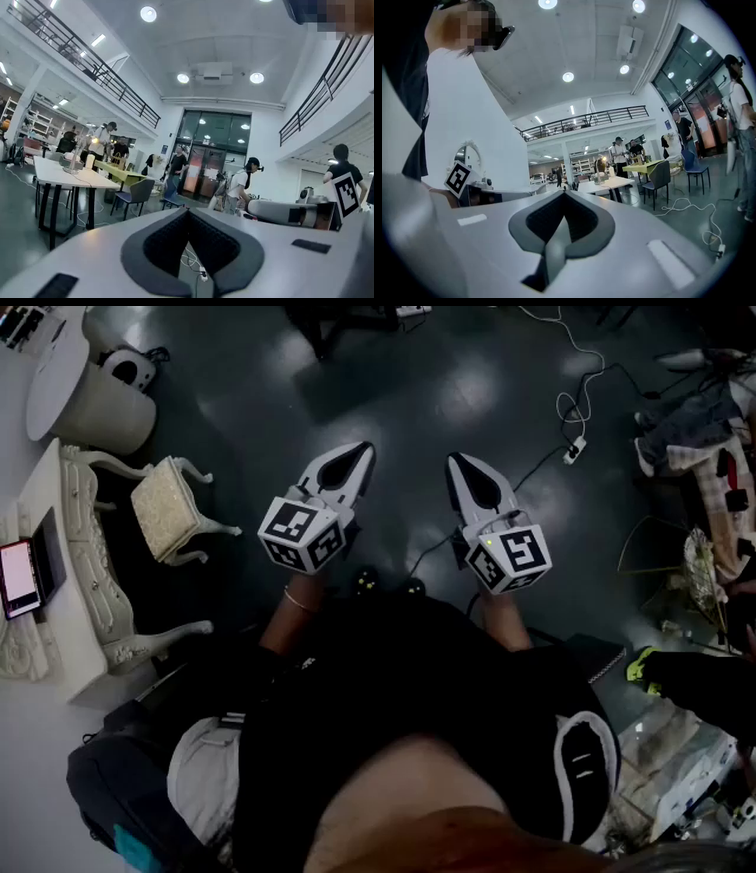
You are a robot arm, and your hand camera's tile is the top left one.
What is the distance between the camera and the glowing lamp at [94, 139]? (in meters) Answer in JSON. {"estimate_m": 1.00}
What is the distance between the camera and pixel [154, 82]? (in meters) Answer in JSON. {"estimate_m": 5.32}
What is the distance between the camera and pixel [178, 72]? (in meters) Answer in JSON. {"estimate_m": 5.22}
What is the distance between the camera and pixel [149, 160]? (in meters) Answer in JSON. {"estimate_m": 5.49}
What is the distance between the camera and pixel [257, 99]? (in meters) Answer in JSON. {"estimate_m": 5.10}
